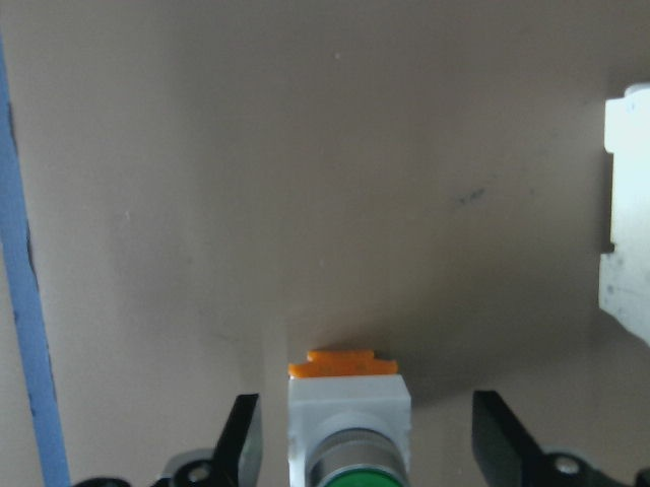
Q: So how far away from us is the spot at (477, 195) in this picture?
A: approximately 16.0 cm
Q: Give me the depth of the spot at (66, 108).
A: approximately 14.8 cm
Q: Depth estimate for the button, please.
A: approximately 13.0 cm
